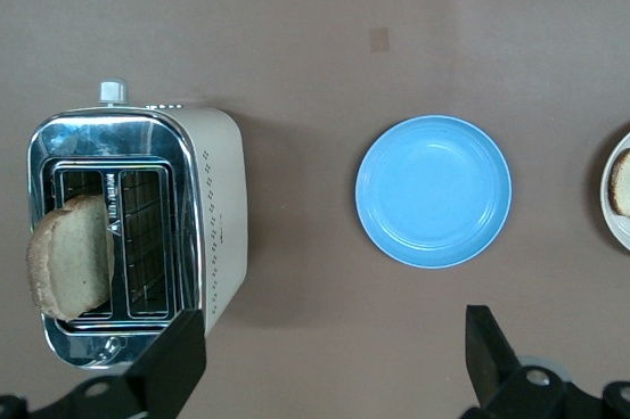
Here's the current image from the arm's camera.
- Gripper needs to face the toaster located at (165,167). What's the shift across and up/down? [millimetres] A rough figure will do. Tell me briefly.
- Roughly 169 mm left and 27 mm up.
- Can you tell how far the blue plate located at (434,180) is from the camera? [millimetres] A rough figure will do. Tell me briefly.
- 574 mm.
- How far does the hand have to reach forward to get level with the toaster located at (165,167)? [millimetres] A rough figure will do. Tell me briefly.
- 231 mm.
- In which lateral direction, left or right, does the blue plate located at (434,180) sit relative to the gripper? Tell me briefly.
- Right!
